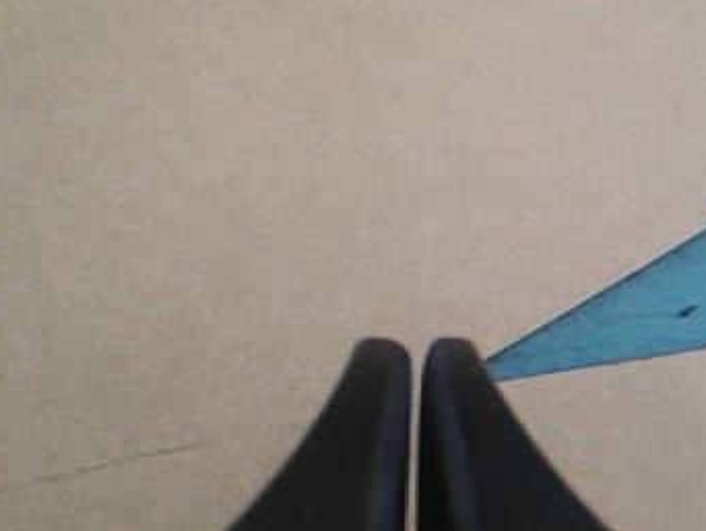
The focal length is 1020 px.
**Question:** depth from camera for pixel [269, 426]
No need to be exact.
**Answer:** 10 in

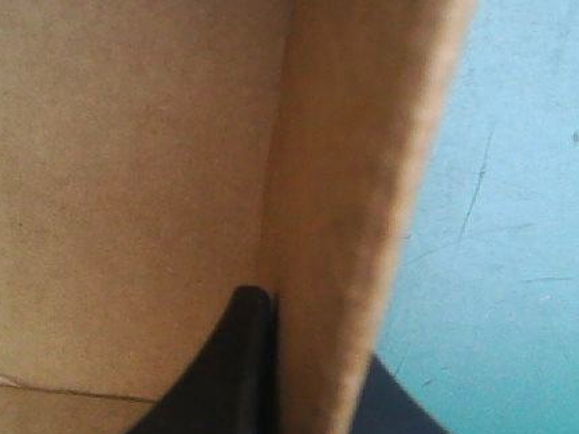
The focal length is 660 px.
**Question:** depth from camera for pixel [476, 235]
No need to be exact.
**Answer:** 10 in

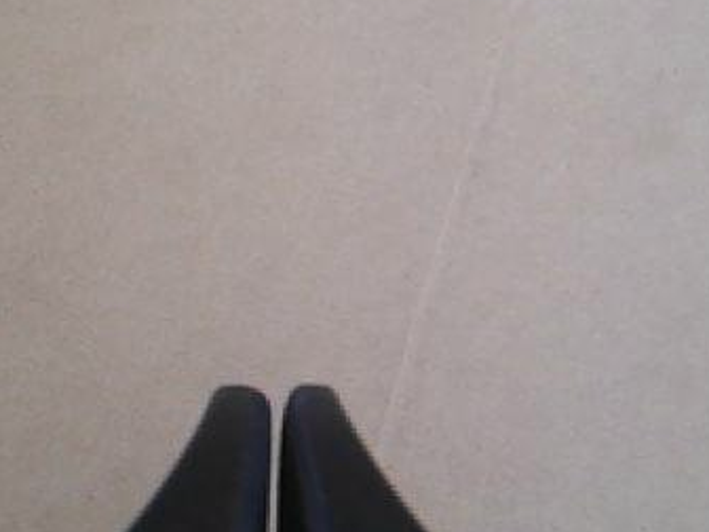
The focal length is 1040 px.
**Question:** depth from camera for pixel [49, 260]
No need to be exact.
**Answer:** 11 in

